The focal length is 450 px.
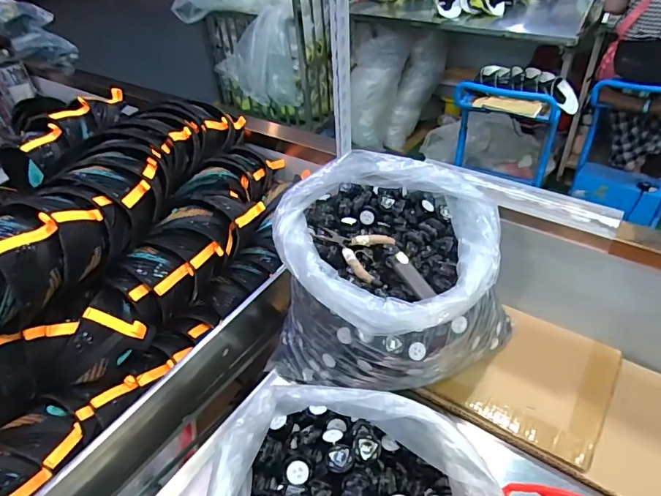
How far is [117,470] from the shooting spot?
1.819 ft

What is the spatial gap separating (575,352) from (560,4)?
2.294m

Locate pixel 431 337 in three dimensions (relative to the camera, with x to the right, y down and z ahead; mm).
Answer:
(109, 97, 489)

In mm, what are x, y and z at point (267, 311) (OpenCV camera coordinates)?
(-102, 102, 732)

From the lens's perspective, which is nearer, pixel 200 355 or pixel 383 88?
pixel 200 355

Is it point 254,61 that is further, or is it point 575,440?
point 254,61

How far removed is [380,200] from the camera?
646mm

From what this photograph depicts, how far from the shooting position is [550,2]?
231.2 centimetres

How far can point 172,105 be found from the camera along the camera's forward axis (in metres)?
0.755

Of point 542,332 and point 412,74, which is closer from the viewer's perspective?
point 542,332

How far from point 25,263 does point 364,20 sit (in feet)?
7.801

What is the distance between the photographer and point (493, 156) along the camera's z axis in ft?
7.691

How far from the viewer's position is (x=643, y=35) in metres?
1.570

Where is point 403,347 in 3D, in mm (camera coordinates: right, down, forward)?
(79, 108, 490)

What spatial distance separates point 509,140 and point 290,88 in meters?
1.246

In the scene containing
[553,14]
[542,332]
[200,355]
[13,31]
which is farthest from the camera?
[553,14]

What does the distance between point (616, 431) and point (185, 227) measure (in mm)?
666

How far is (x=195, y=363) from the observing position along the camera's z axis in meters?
0.599

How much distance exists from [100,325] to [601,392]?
0.649 m

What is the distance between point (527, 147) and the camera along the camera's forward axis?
2294 millimetres

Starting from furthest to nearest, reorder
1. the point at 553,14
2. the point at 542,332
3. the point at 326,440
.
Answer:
1. the point at 553,14
2. the point at 542,332
3. the point at 326,440

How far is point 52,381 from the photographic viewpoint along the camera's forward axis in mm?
544

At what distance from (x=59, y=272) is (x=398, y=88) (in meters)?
2.478
